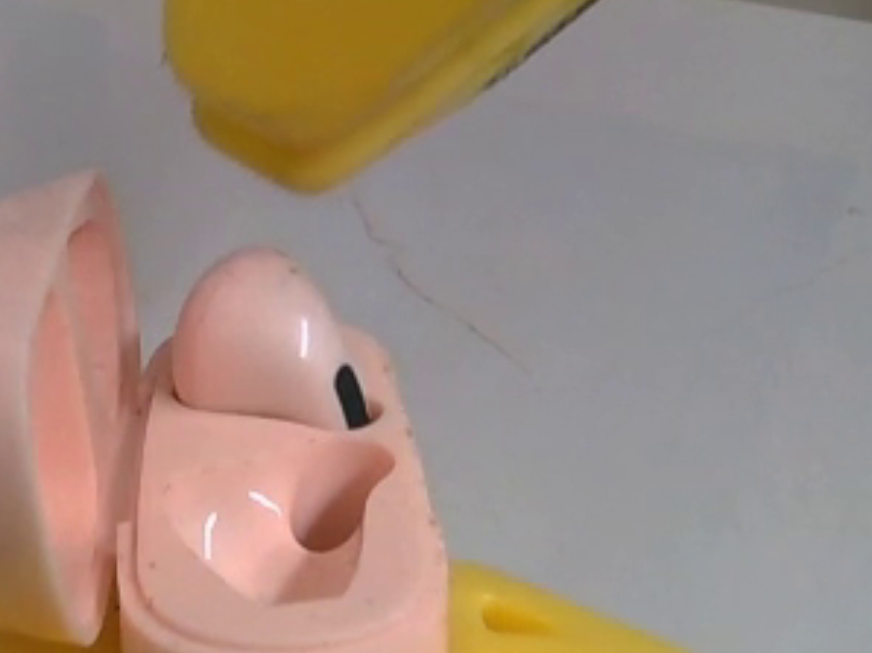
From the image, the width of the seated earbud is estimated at 1.3 cm.
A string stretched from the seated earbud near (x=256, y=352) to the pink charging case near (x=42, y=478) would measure 2.4 cm.
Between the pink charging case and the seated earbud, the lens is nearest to the pink charging case.
